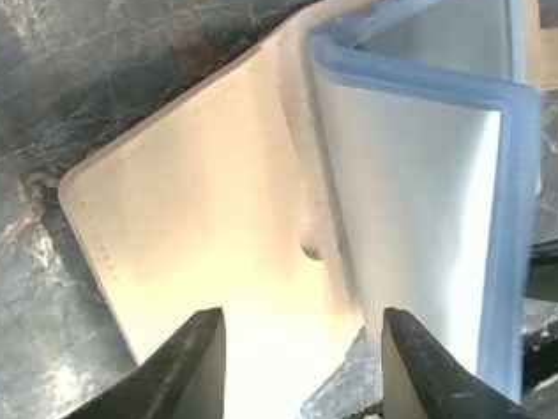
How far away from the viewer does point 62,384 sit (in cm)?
19.4

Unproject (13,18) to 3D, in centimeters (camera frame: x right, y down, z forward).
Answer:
(-5.2, -3.7, 15.3)

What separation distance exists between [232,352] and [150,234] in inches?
2.03

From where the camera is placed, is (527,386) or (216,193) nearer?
(216,193)

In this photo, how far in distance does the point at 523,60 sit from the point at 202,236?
115mm

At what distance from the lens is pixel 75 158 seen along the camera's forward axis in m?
0.172

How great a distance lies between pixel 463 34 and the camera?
0.693 feet

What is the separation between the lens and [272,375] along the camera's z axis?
0.777 feet

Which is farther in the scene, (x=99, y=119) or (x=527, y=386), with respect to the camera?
(x=527, y=386)

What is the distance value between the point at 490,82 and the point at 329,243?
3.31 inches

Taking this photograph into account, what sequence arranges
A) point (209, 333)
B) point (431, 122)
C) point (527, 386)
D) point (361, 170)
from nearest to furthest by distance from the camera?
1. point (209, 333)
2. point (431, 122)
3. point (361, 170)
4. point (527, 386)

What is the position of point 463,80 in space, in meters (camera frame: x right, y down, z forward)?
(0.039, -0.027, 0.159)

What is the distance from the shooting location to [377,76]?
17.3cm

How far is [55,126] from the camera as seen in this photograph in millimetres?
166

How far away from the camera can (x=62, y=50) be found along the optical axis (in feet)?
0.528

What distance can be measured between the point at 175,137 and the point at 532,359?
0.229 metres

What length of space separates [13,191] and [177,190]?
0.039 meters

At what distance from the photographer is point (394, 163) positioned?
179 mm

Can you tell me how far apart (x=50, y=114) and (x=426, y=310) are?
0.101m

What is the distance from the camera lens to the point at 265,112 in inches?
7.60

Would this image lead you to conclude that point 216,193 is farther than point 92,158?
Yes

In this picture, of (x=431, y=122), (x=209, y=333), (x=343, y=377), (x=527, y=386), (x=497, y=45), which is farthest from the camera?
(x=527, y=386)

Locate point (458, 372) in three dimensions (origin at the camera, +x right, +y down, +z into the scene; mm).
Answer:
(26, 23, 107)
